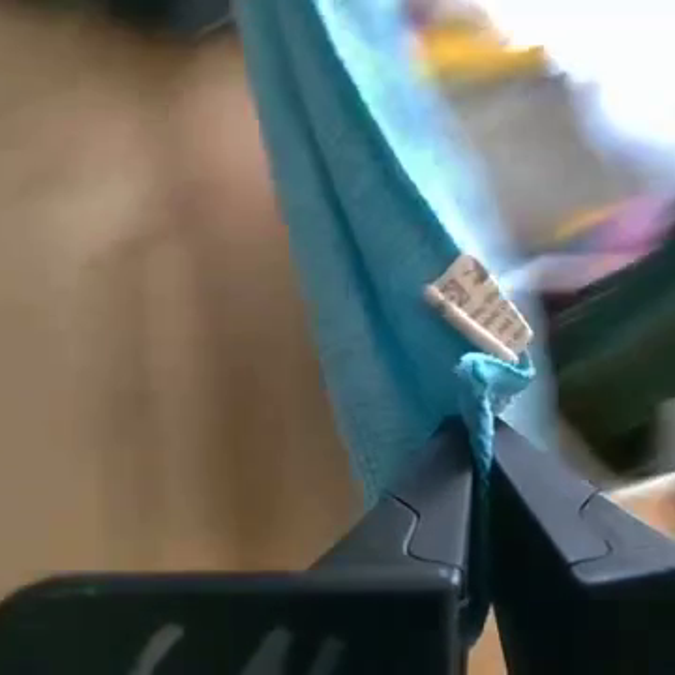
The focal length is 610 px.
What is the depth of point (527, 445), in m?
0.092
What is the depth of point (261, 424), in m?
0.381
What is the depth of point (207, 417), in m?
0.370
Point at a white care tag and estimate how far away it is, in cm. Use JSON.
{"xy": [465, 297], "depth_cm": 11.1}
